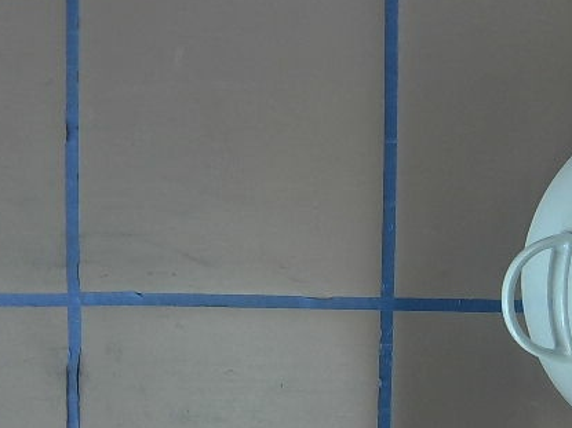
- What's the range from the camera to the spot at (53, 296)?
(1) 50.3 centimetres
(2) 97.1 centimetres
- 1
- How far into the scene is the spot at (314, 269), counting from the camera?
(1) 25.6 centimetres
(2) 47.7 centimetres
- 2
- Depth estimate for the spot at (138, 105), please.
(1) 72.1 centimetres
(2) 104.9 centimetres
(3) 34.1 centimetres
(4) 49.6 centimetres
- 4
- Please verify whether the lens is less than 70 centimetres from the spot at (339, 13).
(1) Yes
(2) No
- 1
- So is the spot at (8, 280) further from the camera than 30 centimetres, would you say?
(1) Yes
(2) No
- 1
